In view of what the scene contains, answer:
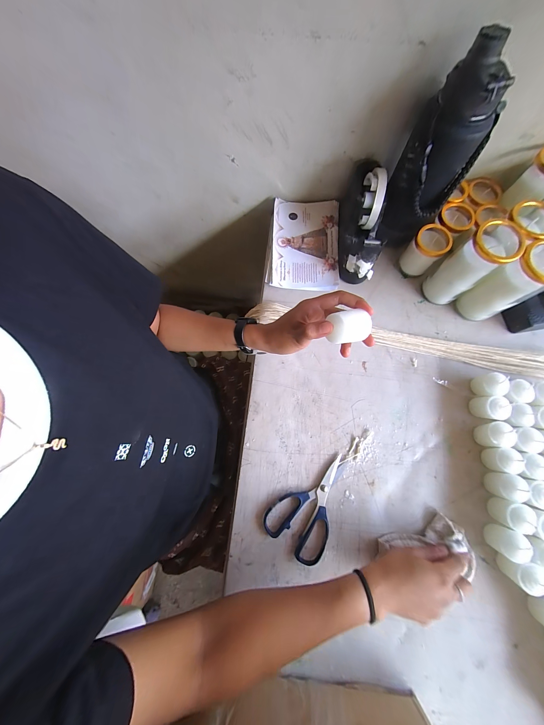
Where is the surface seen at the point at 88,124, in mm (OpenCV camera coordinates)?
(-354, -460, 463)

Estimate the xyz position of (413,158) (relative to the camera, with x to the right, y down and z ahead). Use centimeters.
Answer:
(21.9, -31.7, 37.1)

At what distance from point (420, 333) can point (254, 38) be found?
52.9cm

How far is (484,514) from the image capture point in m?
0.394

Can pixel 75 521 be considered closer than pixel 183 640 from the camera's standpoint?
Yes

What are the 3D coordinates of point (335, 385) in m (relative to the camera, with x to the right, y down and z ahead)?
(0.117, 0.043, 0.445)

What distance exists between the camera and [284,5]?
30.5 centimetres

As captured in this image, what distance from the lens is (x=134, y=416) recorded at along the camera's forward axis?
0.231 meters

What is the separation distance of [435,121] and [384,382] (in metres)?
0.385

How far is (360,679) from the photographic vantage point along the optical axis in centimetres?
34.2

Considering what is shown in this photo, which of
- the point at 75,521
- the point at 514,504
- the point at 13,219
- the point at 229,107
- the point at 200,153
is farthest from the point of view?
the point at 200,153

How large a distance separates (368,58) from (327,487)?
2.137ft

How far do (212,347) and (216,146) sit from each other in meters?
0.394

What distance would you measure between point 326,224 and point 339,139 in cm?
13.9

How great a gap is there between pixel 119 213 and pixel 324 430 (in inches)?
28.34

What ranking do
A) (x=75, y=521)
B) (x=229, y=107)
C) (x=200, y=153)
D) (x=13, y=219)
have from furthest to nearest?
1. (x=200, y=153)
2. (x=229, y=107)
3. (x=75, y=521)
4. (x=13, y=219)

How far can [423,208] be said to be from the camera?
414mm

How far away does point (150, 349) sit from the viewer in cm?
29.0

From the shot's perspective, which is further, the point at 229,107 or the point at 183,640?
the point at 229,107

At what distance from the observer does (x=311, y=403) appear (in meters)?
0.436

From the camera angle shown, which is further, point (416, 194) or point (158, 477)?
point (416, 194)

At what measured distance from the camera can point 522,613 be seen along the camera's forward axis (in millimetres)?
359

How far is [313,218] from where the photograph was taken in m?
0.542
